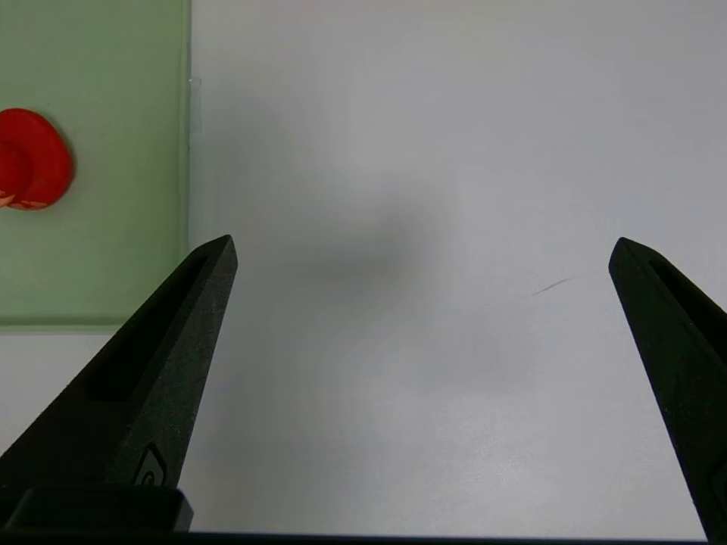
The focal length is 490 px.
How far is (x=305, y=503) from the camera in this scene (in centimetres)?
26.1

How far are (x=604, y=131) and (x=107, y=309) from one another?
0.29 meters

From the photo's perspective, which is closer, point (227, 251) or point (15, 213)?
point (227, 251)

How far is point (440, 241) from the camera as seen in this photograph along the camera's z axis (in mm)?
271

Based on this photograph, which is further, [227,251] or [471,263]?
[471,263]

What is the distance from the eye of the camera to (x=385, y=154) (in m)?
0.28

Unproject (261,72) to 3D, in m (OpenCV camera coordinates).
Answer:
(-0.058, -0.114, 0.281)

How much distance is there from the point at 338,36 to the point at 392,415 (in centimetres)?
21.5

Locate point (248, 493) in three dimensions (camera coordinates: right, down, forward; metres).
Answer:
(-0.061, 0.118, 0.262)

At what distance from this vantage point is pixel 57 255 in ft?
0.89

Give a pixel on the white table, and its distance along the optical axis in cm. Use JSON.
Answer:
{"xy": [457, 152], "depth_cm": 27.5}

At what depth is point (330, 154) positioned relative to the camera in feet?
0.91

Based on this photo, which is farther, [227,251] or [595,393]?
[595,393]

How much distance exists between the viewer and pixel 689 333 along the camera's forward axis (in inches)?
3.21

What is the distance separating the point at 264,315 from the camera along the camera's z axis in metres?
0.27

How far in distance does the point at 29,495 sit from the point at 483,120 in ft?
0.88

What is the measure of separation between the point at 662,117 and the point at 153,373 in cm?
30.4

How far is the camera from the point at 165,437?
0.08 meters
